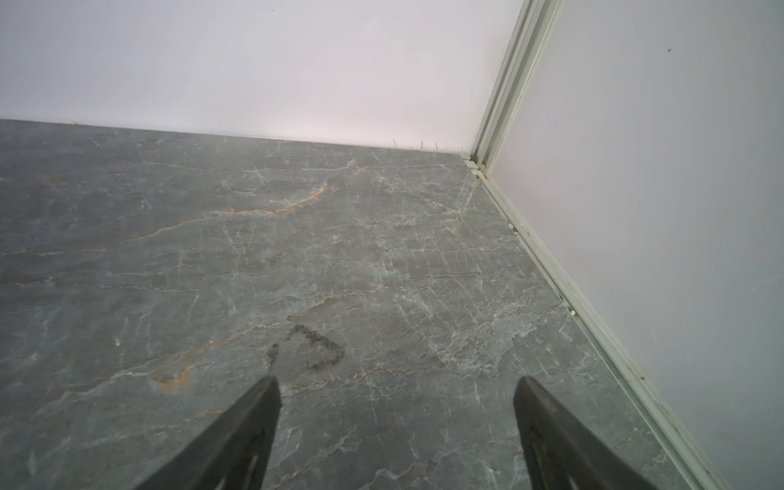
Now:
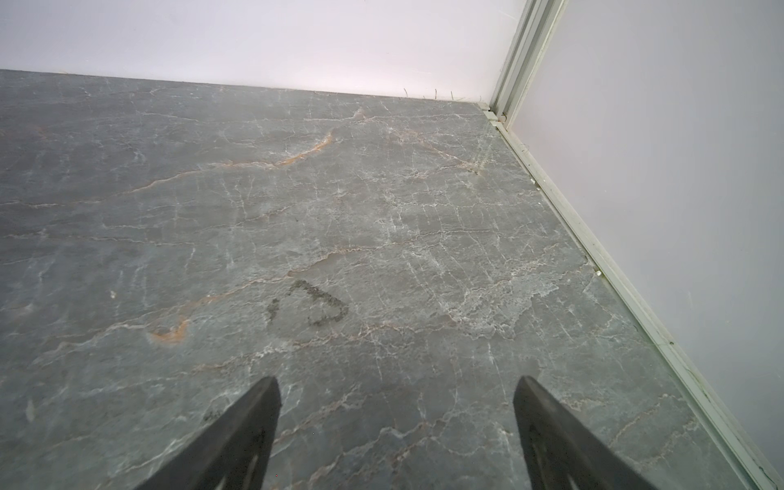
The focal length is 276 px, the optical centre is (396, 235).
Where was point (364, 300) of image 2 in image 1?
[359, 343]
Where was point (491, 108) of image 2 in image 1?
[472, 157]
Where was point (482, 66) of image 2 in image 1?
[463, 122]
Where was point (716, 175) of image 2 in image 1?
[664, 226]
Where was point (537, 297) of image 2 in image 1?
[517, 337]
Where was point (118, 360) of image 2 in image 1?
[122, 409]
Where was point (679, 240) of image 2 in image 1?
[640, 282]
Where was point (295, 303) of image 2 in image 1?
[293, 347]
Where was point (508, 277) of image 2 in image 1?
[491, 318]
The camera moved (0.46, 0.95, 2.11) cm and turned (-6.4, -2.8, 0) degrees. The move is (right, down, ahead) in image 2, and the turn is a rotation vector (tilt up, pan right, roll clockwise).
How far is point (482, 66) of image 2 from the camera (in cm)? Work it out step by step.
Match in image 1: (463, 122)
Lens distortion: small, but non-square pixels can throw off triangulation
Depth ≈ 42.2 cm
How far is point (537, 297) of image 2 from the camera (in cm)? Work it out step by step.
Match in image 1: (517, 337)
Lens distortion: small
With the camera's turn undone = (517, 337) rotated by (6.4, 2.8, 0) degrees = (529, 305)
Disparity in x = 529 - 537 = -8 px, too small to triangulate
Depth ≈ 21.0 cm
